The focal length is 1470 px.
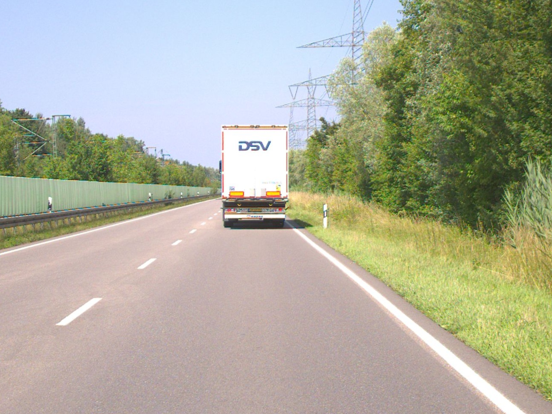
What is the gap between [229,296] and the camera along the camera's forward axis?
787 inches

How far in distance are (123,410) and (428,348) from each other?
4531 mm

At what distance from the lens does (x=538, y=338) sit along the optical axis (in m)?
13.2

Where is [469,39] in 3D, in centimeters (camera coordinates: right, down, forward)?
(531, -455, 4029)

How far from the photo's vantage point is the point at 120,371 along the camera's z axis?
12164 millimetres

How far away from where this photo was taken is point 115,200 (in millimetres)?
73103

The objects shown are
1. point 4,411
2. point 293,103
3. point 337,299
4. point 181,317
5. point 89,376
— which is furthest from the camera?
point 293,103

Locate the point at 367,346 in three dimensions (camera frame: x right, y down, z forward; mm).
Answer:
(861, 1318, 13931)

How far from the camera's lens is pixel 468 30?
132 ft

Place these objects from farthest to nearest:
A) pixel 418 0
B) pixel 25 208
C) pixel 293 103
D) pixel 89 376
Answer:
pixel 293 103 → pixel 418 0 → pixel 25 208 → pixel 89 376

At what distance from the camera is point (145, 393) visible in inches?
422

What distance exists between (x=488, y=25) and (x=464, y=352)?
85.8 feet

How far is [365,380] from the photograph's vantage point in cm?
1159

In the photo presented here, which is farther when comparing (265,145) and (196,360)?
(265,145)

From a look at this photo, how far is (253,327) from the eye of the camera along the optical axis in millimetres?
15715

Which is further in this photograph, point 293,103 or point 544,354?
point 293,103

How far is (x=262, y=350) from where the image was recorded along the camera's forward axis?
44.3 feet

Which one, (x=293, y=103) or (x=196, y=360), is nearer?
(x=196, y=360)

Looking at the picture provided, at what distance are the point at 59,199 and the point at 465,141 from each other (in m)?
14.9

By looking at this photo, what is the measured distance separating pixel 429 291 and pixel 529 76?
17145 mm

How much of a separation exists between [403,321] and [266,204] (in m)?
39.1

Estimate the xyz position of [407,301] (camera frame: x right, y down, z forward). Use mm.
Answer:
(1721, 1224, 19294)

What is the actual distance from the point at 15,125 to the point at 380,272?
1608 inches
